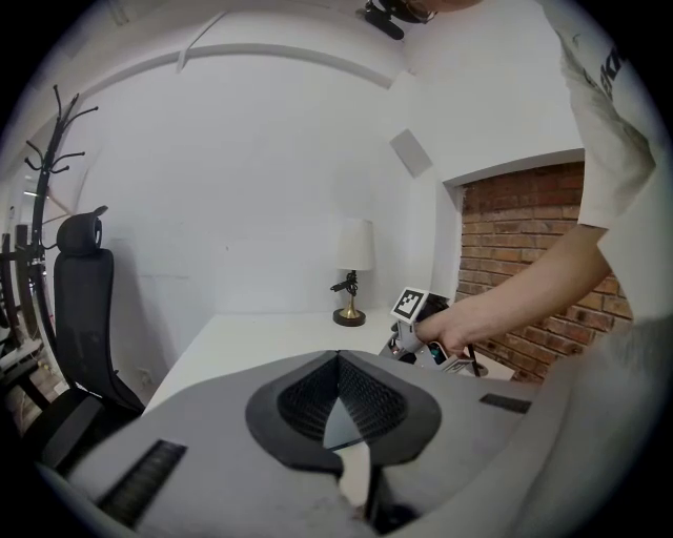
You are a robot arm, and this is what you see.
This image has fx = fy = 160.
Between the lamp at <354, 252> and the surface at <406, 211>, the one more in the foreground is the lamp at <354, 252>.
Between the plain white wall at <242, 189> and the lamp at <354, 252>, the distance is 19.9 inches.
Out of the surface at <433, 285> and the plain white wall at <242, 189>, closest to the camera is the plain white wall at <242, 189>.
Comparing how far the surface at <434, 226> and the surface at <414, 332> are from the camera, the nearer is the surface at <414, 332>.
